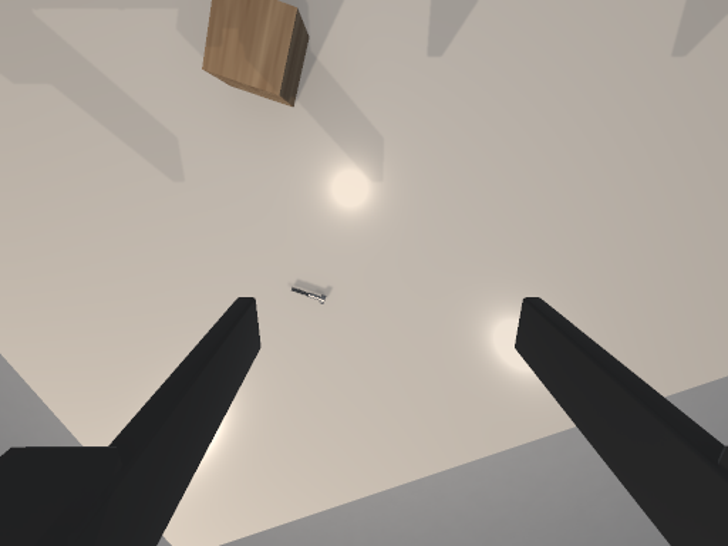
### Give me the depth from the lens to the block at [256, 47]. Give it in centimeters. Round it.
14

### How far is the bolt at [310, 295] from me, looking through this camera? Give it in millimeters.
207

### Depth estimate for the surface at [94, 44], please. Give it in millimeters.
169

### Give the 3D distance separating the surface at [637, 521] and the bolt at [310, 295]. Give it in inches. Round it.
78

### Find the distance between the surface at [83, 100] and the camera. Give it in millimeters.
176

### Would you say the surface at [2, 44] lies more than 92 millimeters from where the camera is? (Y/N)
Y.

